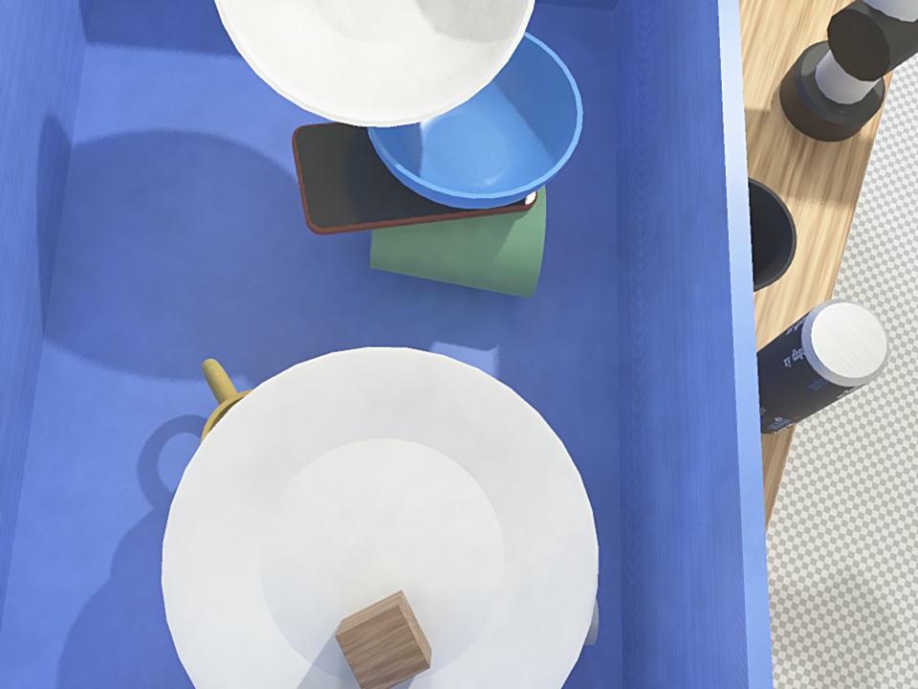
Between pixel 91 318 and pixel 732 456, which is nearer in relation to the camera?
pixel 732 456

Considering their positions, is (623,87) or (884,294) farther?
(884,294)

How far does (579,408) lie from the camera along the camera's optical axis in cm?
75.5

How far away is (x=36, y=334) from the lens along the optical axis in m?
0.709

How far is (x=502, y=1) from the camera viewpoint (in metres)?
0.628

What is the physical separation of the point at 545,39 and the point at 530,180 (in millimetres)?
214

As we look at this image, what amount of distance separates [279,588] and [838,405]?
3.628 feet

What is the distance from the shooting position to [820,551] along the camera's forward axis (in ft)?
4.829

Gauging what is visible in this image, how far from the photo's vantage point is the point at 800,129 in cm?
83.5

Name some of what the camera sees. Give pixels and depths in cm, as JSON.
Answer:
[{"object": "block", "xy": [384, 643], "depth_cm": 58.0}]

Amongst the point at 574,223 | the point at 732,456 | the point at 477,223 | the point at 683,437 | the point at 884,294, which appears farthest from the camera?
the point at 884,294

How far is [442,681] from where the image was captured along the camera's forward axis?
617 mm

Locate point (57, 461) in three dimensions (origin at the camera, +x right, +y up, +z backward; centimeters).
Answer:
(-25.0, -7.3, -70.4)

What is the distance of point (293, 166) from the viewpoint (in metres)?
0.782

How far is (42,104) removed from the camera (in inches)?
27.12

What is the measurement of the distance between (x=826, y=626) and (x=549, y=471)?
970 mm

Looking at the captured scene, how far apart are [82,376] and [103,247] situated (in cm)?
8.9

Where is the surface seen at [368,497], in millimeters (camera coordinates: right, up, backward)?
(-50, -84, -623)
